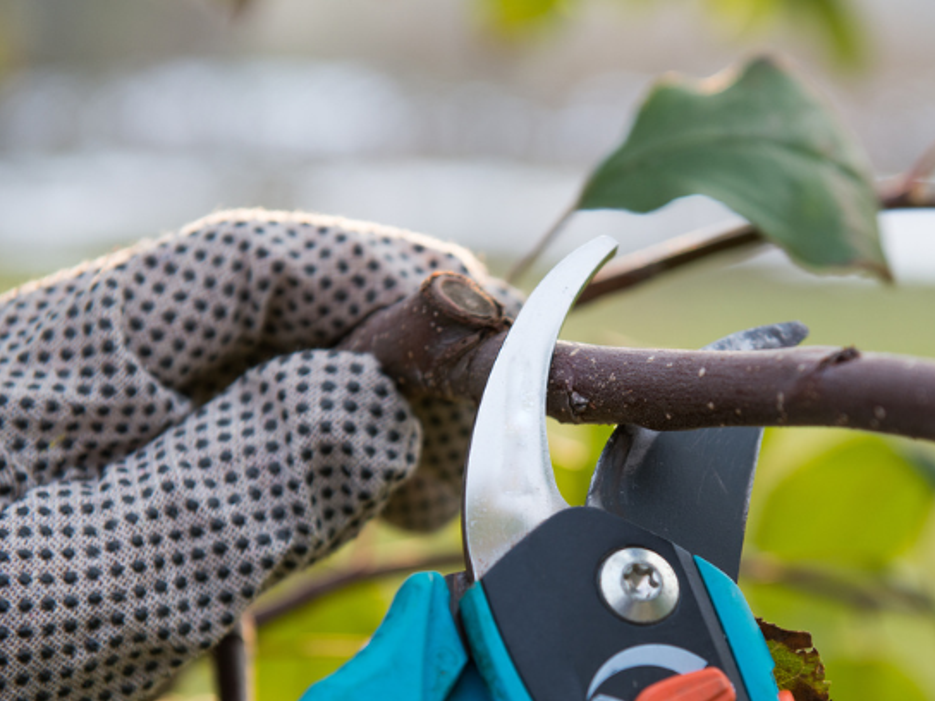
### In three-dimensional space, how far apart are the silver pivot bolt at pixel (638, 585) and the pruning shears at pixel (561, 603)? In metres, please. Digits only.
0.014

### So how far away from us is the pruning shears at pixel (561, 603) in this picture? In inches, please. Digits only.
9.4

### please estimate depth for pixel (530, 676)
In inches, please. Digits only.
9.1

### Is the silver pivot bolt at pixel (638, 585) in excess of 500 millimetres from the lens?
No

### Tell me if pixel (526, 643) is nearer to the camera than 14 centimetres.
No

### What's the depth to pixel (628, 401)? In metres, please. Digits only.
0.250

